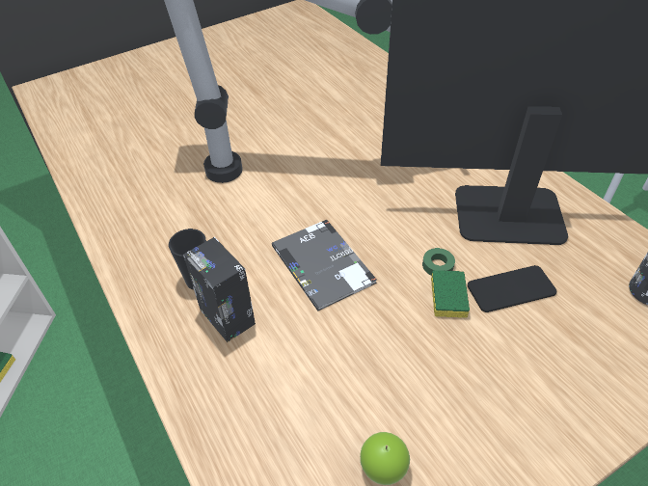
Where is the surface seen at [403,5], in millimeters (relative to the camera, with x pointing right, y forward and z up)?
(128, 910, 385)

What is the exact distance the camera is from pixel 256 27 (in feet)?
6.11

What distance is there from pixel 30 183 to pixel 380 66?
1845 millimetres

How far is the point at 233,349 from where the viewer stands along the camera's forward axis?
3.324 ft

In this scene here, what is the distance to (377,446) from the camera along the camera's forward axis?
820 millimetres

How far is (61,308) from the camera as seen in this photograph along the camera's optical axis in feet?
6.94

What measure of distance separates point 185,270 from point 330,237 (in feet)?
1.02

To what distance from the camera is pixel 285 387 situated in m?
0.96

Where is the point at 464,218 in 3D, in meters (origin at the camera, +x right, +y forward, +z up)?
(0.302, 1.218, 0.053)

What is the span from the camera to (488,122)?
41.82 inches

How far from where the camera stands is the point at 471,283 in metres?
1.10

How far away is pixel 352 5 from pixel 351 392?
67.9cm

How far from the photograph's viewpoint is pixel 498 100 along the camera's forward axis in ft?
3.37

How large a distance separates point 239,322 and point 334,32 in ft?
3.86

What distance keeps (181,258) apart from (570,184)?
2.905 ft

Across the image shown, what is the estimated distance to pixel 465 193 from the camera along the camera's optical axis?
1272mm

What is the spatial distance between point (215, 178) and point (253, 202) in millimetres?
118

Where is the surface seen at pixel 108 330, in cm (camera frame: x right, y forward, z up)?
(-79.8, 204.2, -32.3)
